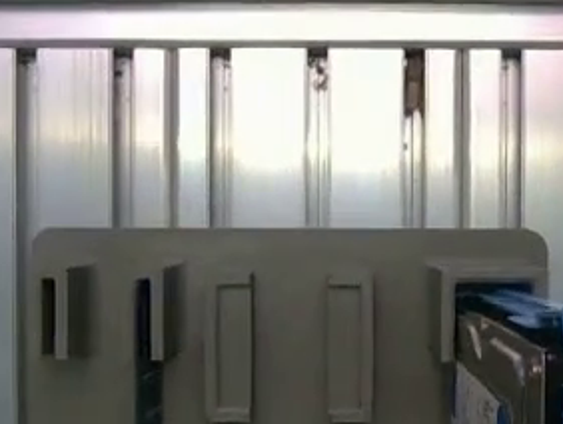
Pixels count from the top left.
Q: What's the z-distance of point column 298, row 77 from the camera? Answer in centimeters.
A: Point column 298, row 77 sits about 32.9 centimeters away.
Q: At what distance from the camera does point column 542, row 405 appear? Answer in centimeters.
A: 16.5 centimeters.
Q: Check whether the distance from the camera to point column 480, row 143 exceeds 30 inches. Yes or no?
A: no
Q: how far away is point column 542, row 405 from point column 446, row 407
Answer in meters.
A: Close to 0.148 meters.
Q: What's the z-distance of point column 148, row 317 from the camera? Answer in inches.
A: Estimated at 11.9 inches.
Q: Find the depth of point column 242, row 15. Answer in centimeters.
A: About 33.3 centimeters from the camera.
